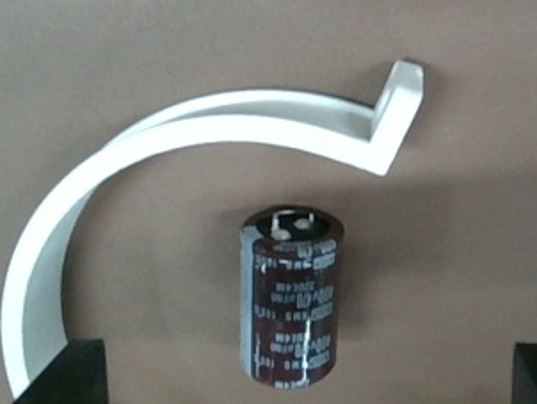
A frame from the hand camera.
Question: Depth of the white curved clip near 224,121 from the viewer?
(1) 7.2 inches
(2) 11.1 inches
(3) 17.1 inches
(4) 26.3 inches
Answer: (1) 7.2 inches

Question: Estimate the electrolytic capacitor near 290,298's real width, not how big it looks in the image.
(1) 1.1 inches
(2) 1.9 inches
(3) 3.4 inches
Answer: (1) 1.1 inches

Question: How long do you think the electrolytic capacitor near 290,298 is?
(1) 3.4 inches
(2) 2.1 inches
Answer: (2) 2.1 inches

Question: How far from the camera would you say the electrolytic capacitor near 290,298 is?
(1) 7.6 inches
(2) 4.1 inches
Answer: (1) 7.6 inches

